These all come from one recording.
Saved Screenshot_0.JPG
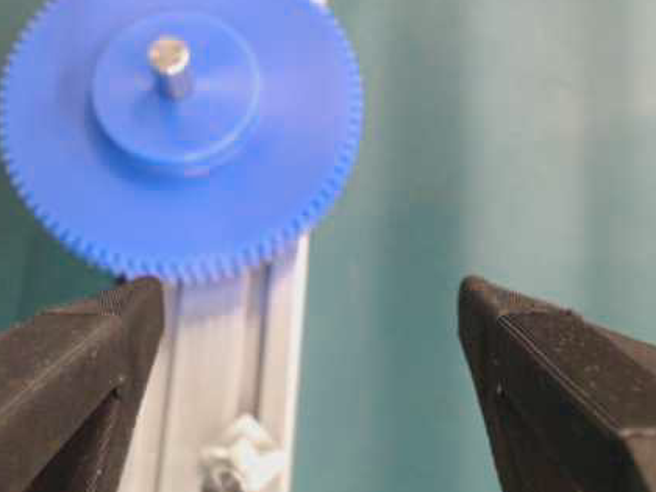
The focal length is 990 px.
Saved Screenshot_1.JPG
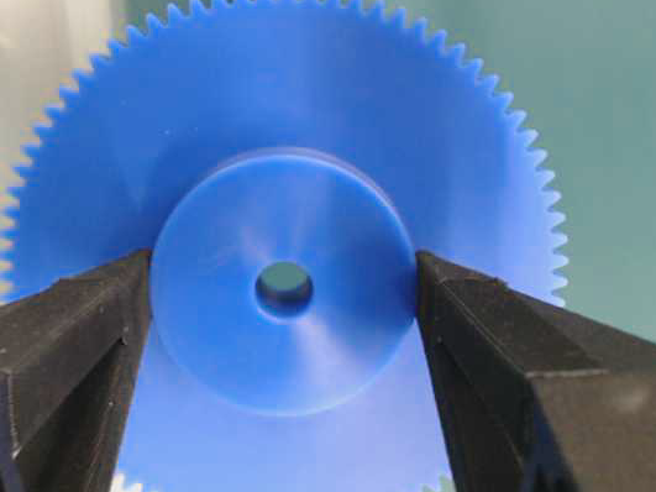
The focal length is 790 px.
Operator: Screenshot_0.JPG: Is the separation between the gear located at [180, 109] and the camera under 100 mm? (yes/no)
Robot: no
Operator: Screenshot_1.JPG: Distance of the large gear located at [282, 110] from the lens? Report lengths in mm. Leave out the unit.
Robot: 161
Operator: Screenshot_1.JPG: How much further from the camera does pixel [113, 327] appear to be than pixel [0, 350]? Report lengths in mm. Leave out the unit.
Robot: 34
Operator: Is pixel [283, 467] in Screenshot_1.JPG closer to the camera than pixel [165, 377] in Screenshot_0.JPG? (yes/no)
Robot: yes
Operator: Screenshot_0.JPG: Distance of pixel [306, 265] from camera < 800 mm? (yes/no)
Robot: yes
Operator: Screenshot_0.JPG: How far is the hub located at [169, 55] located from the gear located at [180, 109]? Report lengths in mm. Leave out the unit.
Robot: 19
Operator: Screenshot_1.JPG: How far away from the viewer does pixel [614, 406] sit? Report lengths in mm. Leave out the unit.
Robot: 82
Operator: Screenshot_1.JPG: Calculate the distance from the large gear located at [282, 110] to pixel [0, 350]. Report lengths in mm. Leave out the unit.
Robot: 83
